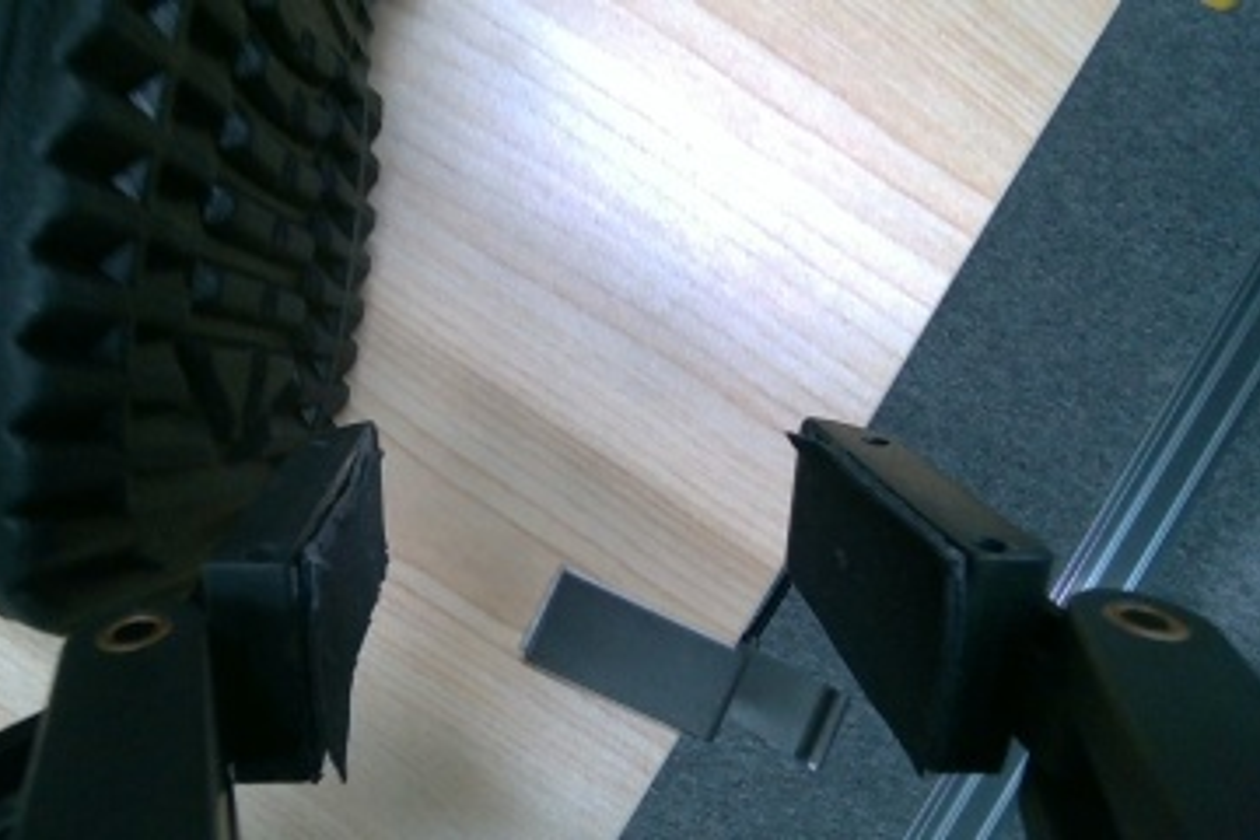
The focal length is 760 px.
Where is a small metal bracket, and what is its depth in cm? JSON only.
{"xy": [687, 677], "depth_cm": 16.1}
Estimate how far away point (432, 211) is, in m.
0.164
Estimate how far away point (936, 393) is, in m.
0.816
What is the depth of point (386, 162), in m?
0.164
